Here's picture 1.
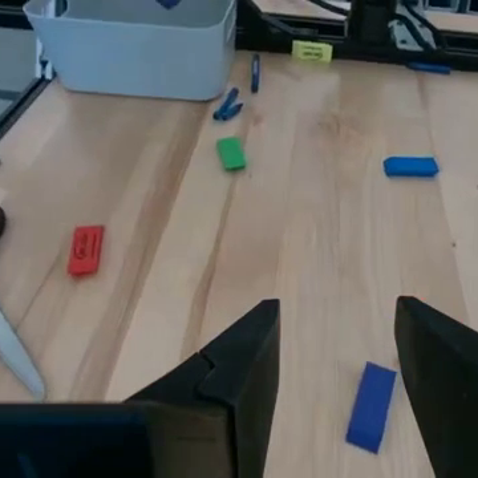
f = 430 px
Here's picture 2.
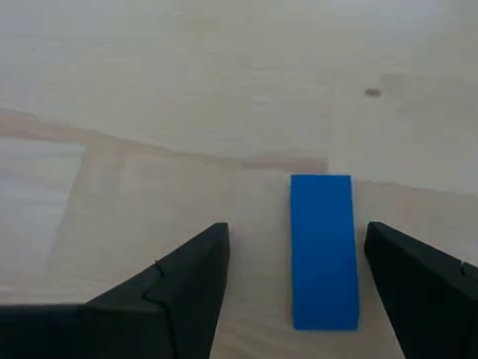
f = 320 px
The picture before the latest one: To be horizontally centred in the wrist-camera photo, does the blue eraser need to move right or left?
left

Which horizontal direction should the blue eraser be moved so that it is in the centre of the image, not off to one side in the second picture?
left

